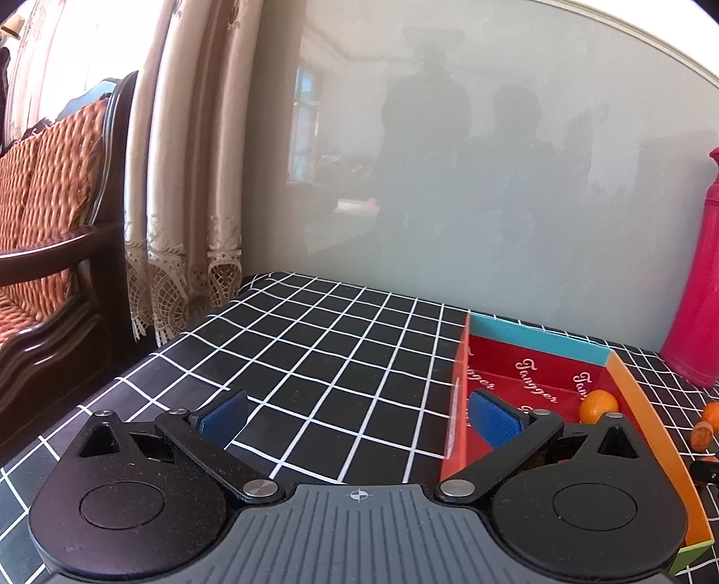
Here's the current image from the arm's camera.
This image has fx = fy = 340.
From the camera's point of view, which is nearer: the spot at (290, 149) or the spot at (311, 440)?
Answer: The spot at (311, 440).
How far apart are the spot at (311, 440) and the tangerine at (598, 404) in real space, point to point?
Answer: 0.236 m.
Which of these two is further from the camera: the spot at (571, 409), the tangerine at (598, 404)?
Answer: The spot at (571, 409).
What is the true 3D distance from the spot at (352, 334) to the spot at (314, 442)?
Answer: 0.162 m.
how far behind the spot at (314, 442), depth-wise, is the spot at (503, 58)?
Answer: 0.149 m.
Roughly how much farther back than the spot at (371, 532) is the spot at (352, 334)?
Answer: 0.310 m.
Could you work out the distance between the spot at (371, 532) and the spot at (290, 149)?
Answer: 0.557 m.
